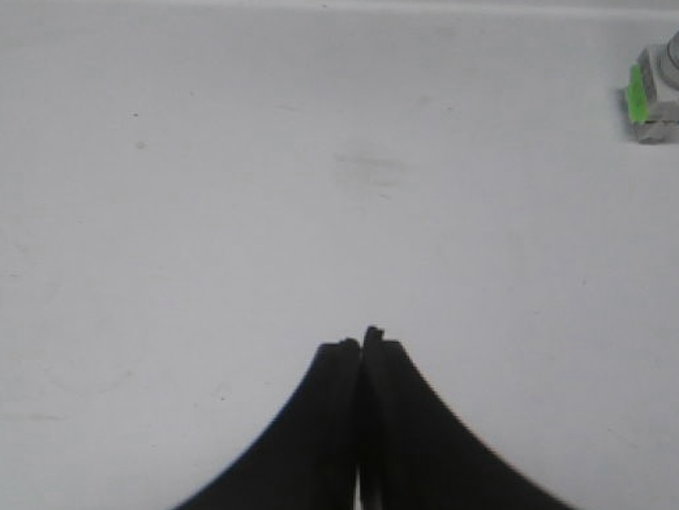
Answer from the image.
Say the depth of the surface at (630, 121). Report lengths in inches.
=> 14.9
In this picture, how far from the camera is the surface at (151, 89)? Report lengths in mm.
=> 365
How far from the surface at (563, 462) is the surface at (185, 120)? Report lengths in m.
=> 0.266
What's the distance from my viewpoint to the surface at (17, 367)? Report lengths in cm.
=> 30.8
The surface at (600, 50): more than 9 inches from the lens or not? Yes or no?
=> Yes
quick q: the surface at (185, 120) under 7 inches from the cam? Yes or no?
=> No
